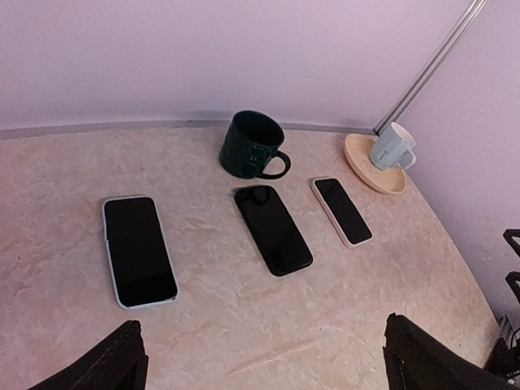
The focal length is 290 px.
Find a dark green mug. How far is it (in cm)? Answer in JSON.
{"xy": [248, 158], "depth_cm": 44.5}
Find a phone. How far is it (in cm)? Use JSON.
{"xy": [280, 243], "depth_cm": 42.1}
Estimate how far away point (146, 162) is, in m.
0.423
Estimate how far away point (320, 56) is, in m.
0.543
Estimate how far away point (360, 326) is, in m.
0.392
